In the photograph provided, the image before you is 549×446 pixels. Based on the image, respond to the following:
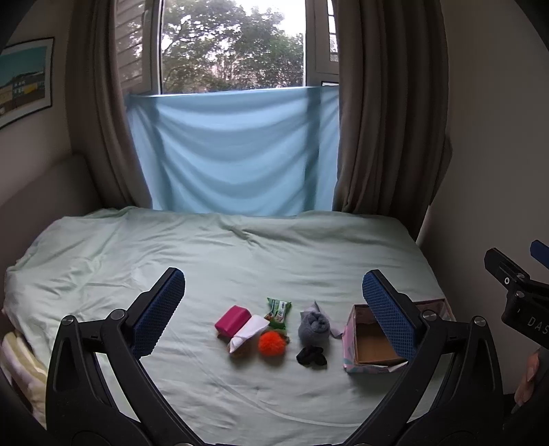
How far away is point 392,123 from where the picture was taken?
0.77 metres

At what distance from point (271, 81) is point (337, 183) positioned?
62.3cm

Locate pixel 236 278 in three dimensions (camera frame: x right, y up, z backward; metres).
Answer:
(-0.131, -0.232, -0.744)

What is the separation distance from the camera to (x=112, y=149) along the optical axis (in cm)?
93.0

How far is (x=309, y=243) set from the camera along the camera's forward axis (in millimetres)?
884

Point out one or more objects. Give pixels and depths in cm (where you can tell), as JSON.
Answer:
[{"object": "window", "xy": [233, 45]}, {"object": "bed", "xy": [240, 254], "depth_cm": 85.9}]

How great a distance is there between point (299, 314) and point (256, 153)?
814mm

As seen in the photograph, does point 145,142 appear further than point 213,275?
Yes

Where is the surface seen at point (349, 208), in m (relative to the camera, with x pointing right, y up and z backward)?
(0.365, 0.033, -0.962)

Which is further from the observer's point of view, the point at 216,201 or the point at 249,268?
the point at 216,201

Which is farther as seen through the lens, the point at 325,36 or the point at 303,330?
the point at 325,36

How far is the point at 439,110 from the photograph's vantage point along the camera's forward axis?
67.4 centimetres

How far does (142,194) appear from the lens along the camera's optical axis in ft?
3.78

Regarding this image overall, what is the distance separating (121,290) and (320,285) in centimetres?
76.3

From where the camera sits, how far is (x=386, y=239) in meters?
0.87

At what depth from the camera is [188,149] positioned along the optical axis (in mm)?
1101

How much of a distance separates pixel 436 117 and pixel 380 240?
2.201ft

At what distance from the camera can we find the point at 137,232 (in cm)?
94.8
